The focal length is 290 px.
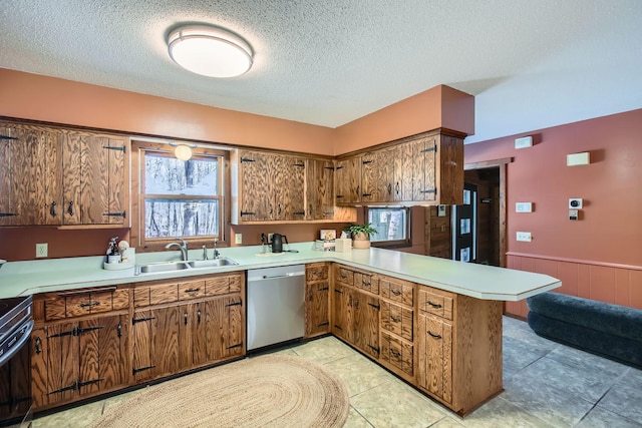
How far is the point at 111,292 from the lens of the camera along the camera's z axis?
7.30 feet

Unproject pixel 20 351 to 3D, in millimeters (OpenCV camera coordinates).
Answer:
(-2060, 942, 1988)

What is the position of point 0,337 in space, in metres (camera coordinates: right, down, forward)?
(-1.67, 0.64, 1.51)

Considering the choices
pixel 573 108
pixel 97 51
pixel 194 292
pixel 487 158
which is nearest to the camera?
pixel 97 51

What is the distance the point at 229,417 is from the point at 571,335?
3420mm

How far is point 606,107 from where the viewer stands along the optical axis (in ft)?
10.1

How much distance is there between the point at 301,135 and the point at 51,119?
2362 millimetres

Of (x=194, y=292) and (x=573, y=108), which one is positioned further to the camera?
(x=573, y=108)

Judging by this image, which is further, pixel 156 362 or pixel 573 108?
pixel 573 108

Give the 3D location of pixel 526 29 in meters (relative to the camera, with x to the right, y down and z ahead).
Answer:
(1.25, -1.13, 1.77)

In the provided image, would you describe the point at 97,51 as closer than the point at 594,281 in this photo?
Yes

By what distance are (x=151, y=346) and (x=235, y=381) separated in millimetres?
737

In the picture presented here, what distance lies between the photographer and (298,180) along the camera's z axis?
3.58 metres

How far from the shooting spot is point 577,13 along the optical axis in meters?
1.62

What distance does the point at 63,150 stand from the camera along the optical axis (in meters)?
2.38

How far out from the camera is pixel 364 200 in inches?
136

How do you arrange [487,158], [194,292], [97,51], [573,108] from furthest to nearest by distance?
[487,158] > [573,108] > [194,292] > [97,51]

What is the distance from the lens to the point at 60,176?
2.37 metres

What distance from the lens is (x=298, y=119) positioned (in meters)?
3.58

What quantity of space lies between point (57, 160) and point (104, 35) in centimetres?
116

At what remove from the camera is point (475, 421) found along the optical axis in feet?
6.42

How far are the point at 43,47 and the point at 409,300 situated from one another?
319 centimetres

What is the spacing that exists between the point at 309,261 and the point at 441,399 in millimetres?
1663
